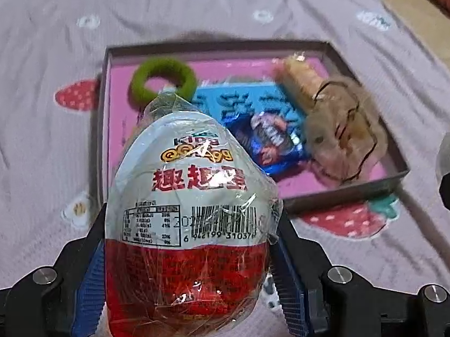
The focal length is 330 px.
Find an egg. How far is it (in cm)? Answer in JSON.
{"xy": [191, 225], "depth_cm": 8.2}
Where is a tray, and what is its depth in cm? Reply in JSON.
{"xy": [341, 61], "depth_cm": 41.5}
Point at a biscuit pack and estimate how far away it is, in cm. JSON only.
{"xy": [301, 79], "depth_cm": 37.9}
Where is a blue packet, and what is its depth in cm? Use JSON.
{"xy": [271, 144], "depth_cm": 31.1}
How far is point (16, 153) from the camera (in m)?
0.310
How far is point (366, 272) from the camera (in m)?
0.243
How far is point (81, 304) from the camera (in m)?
0.070
